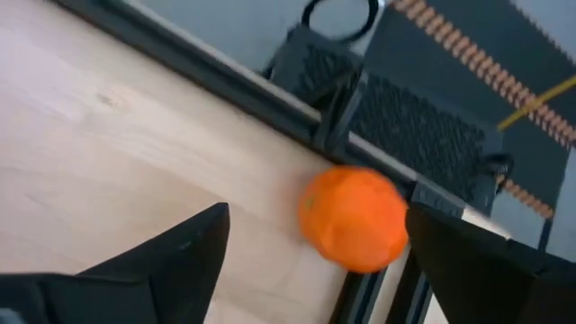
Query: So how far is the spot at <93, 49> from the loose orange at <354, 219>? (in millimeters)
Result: roughly 202 mm
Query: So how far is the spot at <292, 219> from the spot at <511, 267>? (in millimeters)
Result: roughly 175 mm
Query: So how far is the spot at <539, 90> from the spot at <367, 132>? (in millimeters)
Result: roughly 1797 mm
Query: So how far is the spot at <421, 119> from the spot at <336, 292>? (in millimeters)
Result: roughly 521 mm
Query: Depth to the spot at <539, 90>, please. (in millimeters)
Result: roughly 1723 mm
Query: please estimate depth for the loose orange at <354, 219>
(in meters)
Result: roughly 0.184 m
